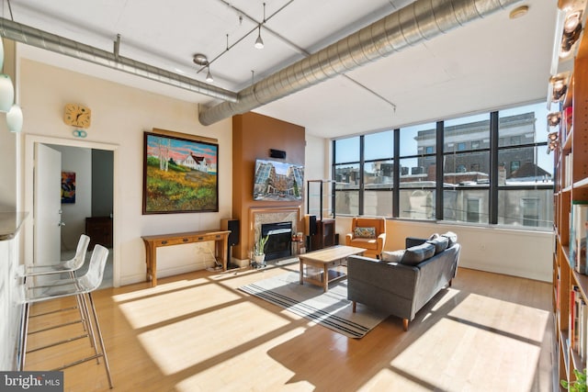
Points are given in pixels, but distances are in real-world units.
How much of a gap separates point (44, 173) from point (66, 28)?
6.76 ft

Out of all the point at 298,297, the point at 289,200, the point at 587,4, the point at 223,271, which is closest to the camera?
the point at 587,4

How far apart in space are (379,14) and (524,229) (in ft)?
15.7

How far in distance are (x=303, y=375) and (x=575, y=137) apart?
242 centimetres

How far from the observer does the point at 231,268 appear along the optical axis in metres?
5.26

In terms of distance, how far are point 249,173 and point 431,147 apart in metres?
4.13

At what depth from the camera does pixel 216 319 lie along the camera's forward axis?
10.3 feet

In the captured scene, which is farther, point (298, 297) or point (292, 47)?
point (298, 297)

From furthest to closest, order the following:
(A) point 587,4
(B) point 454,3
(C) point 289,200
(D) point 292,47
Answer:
(C) point 289,200, (D) point 292,47, (B) point 454,3, (A) point 587,4

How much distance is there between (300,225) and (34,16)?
5423mm

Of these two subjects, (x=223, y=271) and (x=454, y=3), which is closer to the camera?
(x=454, y=3)

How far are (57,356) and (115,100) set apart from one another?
346 cm

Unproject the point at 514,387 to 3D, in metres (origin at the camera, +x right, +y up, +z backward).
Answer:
(1.71, -1.49, -2.09)

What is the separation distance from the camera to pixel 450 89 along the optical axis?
4297 millimetres

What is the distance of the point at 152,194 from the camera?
453 centimetres

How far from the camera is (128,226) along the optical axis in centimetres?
432

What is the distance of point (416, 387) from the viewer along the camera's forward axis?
208cm

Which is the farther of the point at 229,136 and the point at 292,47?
the point at 229,136

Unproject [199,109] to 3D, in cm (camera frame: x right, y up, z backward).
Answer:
(-179, 164, -511)

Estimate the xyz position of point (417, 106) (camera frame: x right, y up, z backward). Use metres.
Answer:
(2.36, 1.71, -5.14)

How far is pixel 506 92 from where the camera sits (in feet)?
14.5

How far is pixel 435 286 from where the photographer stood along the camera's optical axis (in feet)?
11.5

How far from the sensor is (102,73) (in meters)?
3.85
